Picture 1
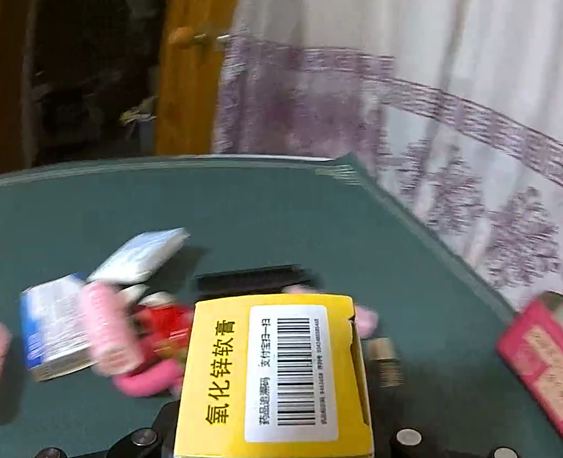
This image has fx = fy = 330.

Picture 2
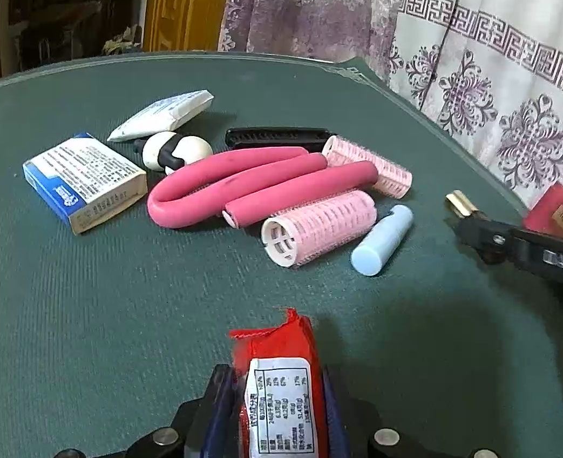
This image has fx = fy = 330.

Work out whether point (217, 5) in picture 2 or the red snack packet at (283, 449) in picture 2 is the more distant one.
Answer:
point (217, 5) in picture 2
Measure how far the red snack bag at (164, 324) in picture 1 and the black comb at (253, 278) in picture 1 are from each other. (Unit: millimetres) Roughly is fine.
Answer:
119 millimetres
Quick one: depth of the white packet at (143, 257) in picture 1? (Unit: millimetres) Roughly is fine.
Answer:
251 millimetres
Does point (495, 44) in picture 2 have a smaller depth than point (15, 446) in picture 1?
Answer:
no
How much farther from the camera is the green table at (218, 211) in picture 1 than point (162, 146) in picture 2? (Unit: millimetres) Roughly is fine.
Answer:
197 millimetres
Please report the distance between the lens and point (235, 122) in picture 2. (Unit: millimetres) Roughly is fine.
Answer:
300 millimetres
